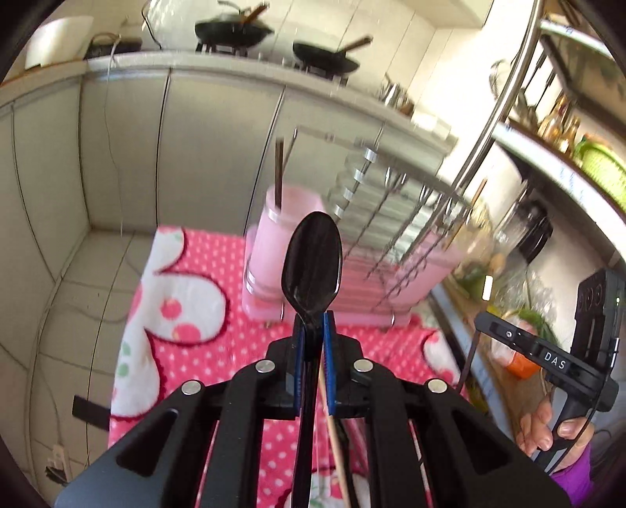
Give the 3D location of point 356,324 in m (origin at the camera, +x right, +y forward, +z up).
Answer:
(0.061, 0.329, -0.095)

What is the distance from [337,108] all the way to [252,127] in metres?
0.298

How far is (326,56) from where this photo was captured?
2.287ft

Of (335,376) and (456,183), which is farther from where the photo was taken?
(456,183)

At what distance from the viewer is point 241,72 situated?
0.550 meters

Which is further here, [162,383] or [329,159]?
[329,159]

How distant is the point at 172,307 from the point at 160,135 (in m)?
0.685

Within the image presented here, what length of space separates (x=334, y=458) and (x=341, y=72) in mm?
1189

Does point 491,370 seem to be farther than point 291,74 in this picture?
No

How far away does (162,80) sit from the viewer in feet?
1.605

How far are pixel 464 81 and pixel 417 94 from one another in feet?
1.163

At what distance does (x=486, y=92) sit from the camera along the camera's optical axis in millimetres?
660

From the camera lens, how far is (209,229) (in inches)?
37.50

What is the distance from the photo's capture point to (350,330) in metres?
0.350

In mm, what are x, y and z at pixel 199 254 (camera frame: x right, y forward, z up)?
(-176, 344, 5)

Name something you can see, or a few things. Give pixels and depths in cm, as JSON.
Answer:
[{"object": "pale wooden stick", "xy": [333, 426], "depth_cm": 22.0}, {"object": "black spoon", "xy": [312, 262], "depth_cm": 13.3}]

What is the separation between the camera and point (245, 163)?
78.9cm

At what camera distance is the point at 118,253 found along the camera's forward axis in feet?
2.520
